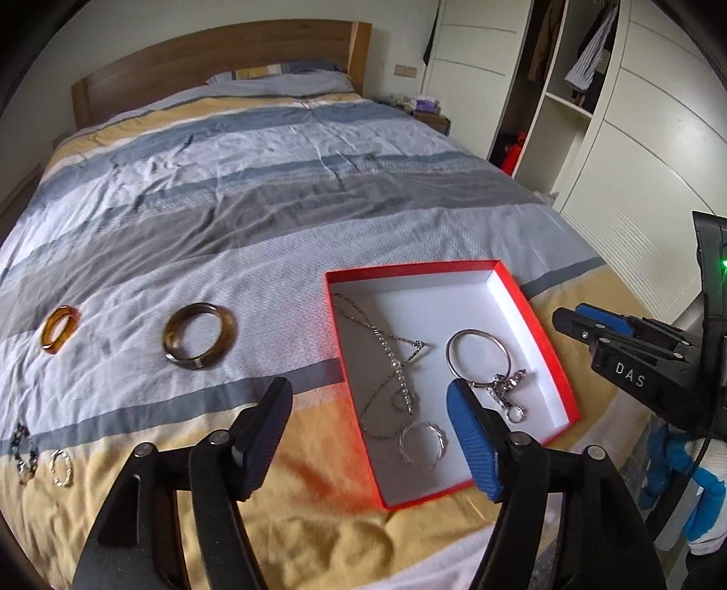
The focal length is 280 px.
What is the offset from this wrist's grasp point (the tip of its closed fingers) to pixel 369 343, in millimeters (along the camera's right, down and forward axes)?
(0, -3, 128)

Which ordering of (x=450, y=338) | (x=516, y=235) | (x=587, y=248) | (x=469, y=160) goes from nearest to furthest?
(x=450, y=338), (x=516, y=235), (x=587, y=248), (x=469, y=160)

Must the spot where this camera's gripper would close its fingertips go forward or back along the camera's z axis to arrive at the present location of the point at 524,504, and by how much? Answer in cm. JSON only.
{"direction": "back", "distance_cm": 8.4}

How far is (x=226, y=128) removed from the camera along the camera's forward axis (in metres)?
0.666

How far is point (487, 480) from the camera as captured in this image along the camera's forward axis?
6.4 centimetres

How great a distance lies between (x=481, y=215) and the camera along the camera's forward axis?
1.434 feet

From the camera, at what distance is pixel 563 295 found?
33.0cm

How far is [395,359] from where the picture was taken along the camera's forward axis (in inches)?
9.74

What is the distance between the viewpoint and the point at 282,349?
24.3 centimetres

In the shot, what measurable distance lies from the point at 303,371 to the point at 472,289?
0.213 meters

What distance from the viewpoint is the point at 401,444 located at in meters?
0.206

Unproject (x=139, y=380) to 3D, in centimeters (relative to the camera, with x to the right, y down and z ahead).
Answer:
(-21.7, 6.7, 19.2)

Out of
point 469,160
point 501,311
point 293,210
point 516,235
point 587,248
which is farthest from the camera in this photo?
point 469,160

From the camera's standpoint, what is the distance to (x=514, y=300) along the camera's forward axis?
286 millimetres

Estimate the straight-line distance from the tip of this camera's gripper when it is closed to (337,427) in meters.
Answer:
0.100

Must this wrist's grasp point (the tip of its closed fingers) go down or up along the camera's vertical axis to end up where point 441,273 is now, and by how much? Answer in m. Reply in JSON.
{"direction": "up", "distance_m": 0.074}

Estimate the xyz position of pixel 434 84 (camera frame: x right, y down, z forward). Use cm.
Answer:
(45.1, -155.7, 143.5)

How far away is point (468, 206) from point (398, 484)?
440 mm

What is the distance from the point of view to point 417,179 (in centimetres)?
49.4

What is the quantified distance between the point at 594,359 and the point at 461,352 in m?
0.156

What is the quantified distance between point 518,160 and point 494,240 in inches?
48.75

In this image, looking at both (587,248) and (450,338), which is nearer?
(450,338)

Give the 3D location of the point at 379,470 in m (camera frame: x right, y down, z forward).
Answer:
(0.008, 0.126, 0.192)

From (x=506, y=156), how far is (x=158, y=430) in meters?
1.814

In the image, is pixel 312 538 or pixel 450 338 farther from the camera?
pixel 450 338

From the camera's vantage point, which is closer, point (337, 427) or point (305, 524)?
point (305, 524)

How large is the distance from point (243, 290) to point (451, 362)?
22.6 centimetres
